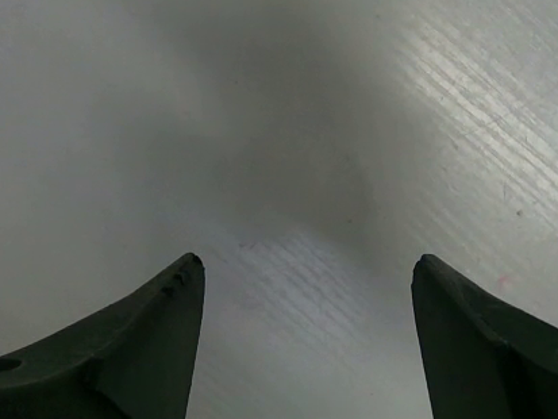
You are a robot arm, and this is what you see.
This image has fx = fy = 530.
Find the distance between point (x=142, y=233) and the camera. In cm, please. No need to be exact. 20 centimeters
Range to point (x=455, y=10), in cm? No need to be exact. 16 centimeters
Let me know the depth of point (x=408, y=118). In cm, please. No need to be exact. 17 centimeters
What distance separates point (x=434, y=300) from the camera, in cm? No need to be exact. 12 centimeters
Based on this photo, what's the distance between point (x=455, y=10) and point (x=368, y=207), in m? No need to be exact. 0.07 meters
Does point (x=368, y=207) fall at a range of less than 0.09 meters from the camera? No
